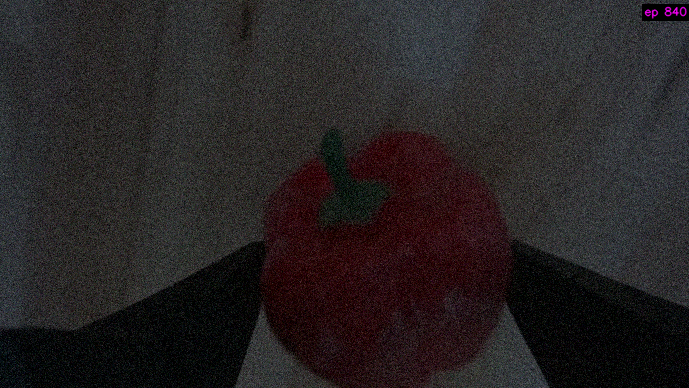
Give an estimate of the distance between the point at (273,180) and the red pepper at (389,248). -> 6.1 cm
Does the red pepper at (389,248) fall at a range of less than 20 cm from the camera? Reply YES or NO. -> YES
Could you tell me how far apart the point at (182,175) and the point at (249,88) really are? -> 3.8 cm
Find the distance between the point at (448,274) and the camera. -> 8.2 cm
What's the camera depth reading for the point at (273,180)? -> 12.6 cm
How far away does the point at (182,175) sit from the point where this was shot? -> 12.1 cm
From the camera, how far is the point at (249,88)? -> 11.5 cm
